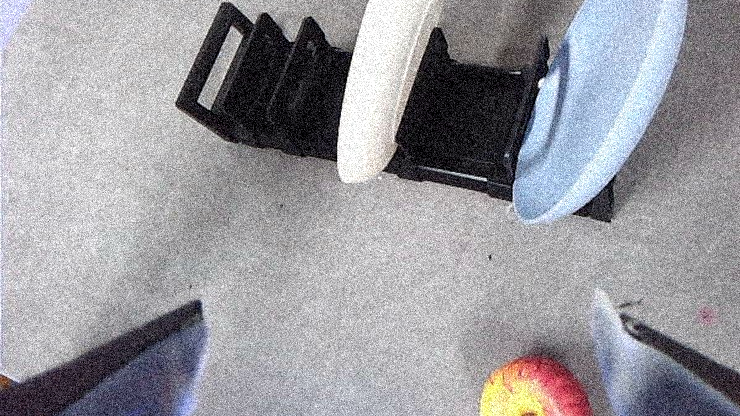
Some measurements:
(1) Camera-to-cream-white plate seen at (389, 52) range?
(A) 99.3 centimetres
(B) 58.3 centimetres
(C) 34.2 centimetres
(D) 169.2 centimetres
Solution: (C) 34.2 centimetres
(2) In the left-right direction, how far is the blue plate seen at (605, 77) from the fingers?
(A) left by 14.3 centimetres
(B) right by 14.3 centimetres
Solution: (B) right by 14.3 centimetres
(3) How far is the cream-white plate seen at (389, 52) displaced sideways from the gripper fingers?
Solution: left by 0.9 centimetres
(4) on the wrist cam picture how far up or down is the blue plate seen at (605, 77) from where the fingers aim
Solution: up by 1.7 centimetres
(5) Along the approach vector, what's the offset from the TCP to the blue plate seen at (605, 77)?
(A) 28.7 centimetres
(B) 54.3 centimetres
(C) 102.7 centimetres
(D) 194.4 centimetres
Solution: (A) 28.7 centimetres
